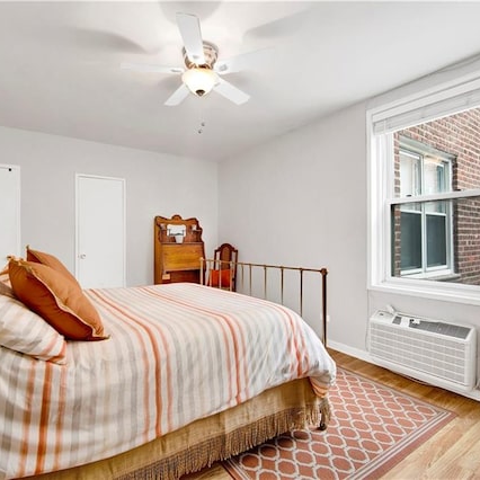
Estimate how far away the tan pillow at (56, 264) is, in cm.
179.0
